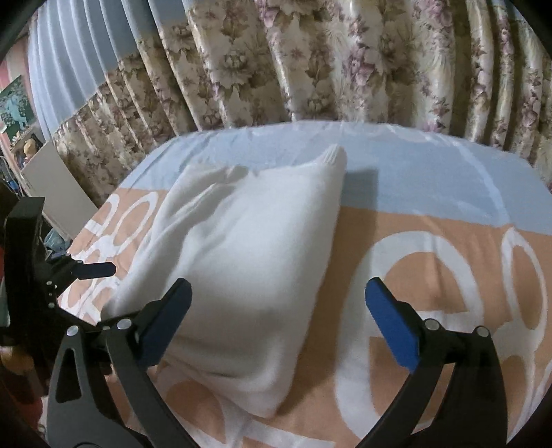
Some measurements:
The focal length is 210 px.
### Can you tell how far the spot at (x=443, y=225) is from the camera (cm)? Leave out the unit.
18.6

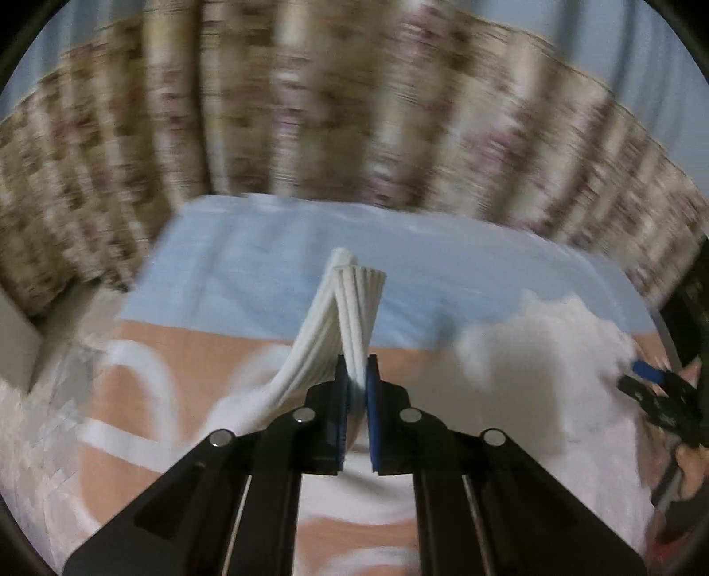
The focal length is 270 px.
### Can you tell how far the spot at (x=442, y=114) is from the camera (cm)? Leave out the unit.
49.6

